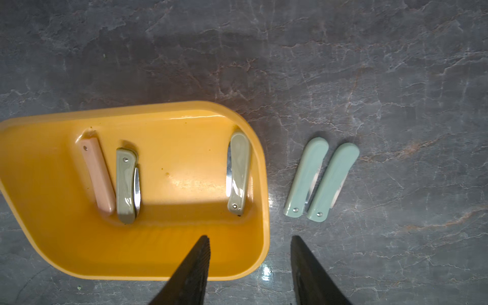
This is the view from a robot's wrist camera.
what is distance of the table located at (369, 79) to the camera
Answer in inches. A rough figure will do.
Around 7 in.
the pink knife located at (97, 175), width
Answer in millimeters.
Approximately 22 mm.
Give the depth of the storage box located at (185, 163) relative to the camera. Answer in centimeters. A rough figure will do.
Estimated at 21 cm.
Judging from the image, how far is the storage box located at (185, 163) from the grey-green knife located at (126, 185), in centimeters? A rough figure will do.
Looks like 8 cm.
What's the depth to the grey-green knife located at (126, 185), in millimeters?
Somewhere near 213 mm.
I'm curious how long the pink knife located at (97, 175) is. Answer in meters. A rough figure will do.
It's about 0.10 m long.
